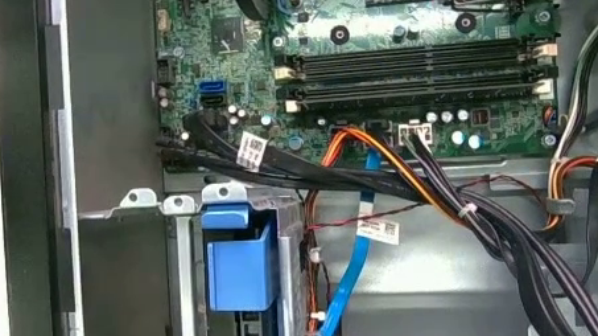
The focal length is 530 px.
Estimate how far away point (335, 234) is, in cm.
34.8
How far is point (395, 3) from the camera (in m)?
0.322
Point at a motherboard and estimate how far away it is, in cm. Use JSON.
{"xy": [313, 15], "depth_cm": 33.2}
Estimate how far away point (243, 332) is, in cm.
20.3
